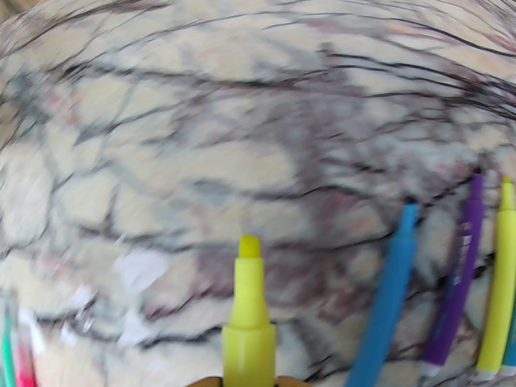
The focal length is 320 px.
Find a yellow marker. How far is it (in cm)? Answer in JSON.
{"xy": [249, 335], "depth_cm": 8.0}
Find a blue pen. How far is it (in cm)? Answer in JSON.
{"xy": [363, 375], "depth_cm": 13.0}
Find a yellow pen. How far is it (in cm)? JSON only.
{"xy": [507, 221], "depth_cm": 13.6}
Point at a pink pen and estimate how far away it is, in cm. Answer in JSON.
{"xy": [20, 338], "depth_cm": 17.5}
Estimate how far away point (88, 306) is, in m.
0.178
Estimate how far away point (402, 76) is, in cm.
19.1
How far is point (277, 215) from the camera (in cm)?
17.5
